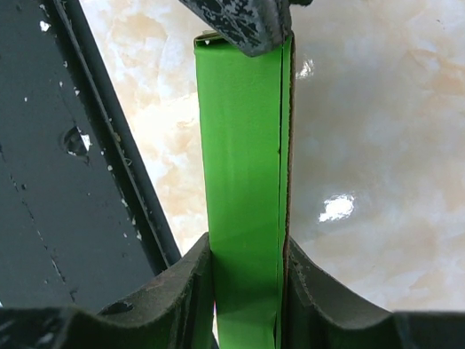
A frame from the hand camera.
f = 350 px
Give me the range from the camera to the box seen at [240, 195]. (Unit: mm) Leave out the unit.
=> 109
